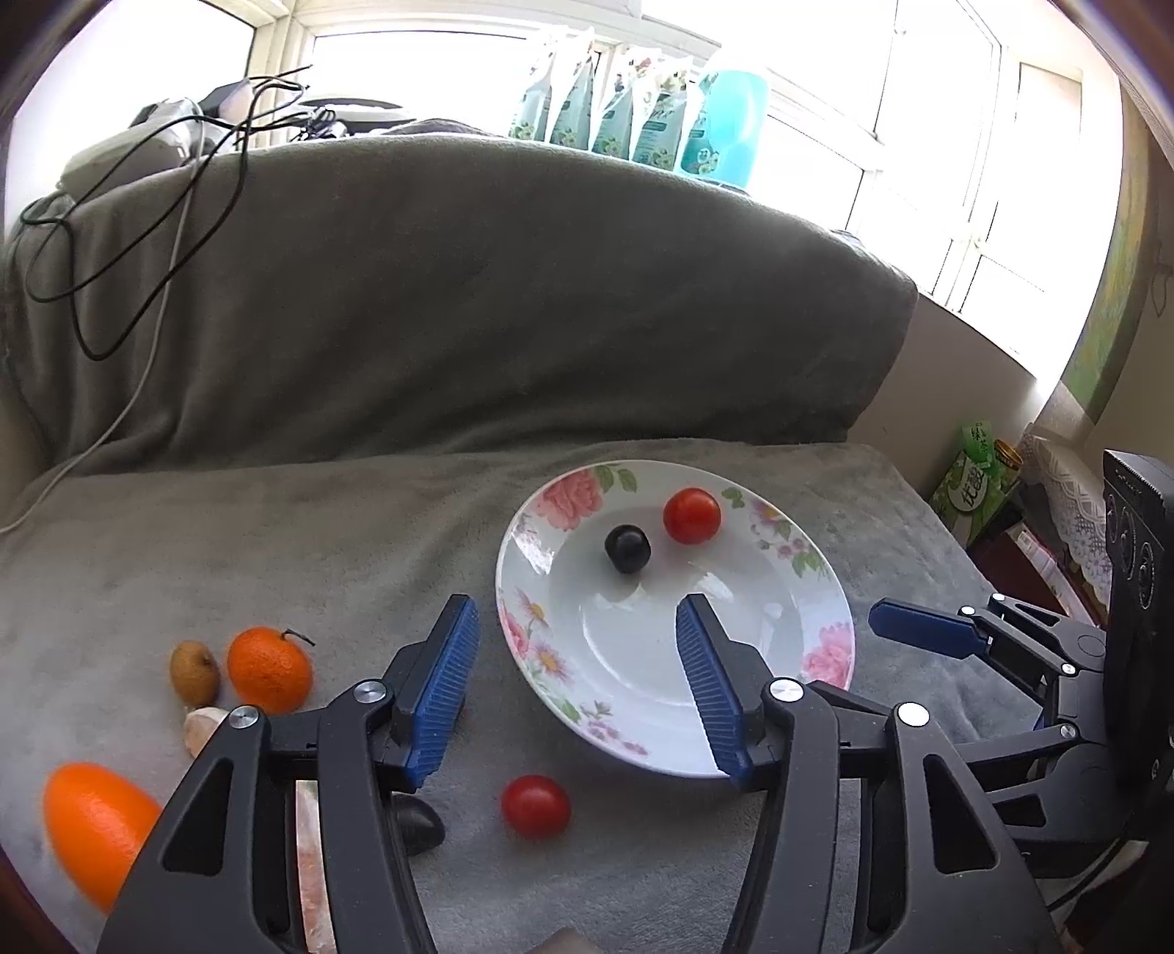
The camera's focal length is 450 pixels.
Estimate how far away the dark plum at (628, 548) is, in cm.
23.0
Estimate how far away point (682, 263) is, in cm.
27.1
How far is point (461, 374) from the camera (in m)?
0.28
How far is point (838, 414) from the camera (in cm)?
40.7
